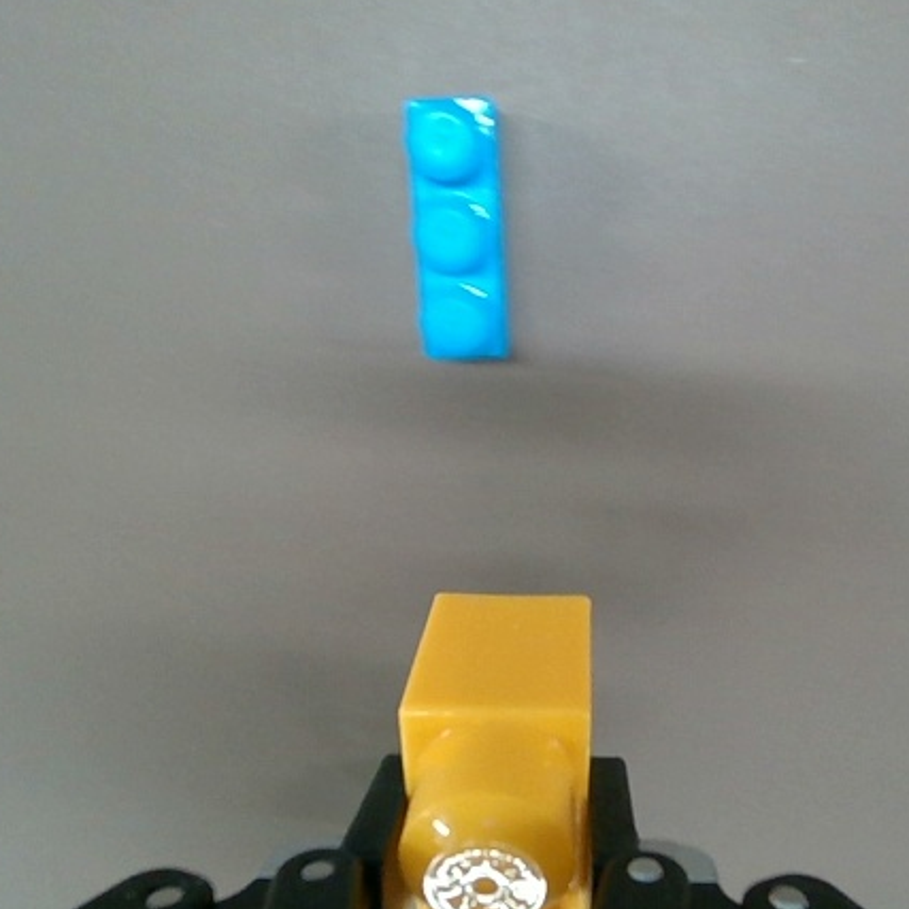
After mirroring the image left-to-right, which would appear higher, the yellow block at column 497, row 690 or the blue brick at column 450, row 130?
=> the blue brick
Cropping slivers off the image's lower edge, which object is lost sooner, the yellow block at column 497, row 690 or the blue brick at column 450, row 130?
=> the yellow block
